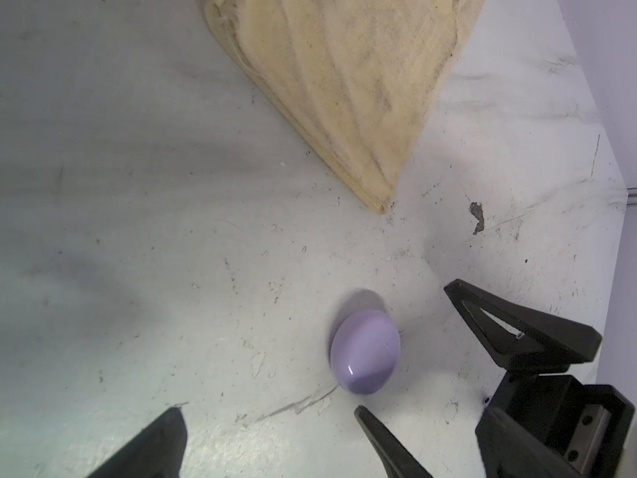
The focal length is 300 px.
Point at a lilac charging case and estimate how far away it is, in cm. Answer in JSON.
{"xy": [365, 341], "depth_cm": 17.9}
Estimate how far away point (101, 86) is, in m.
0.109
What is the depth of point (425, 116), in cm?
21.1
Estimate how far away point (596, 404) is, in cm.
15.9
